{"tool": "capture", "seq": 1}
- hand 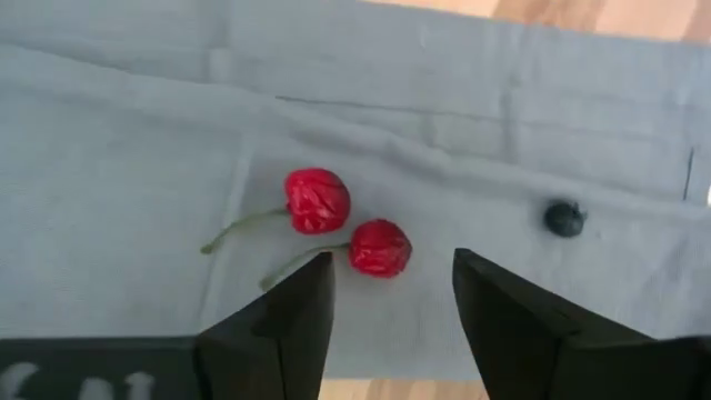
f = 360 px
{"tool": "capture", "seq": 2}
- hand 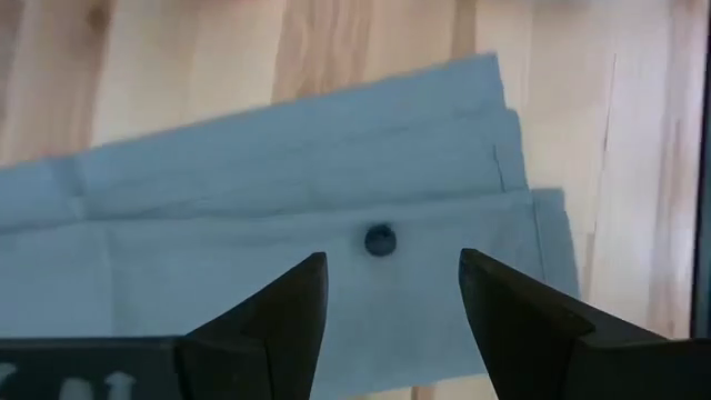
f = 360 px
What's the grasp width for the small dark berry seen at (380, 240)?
0.015 metres
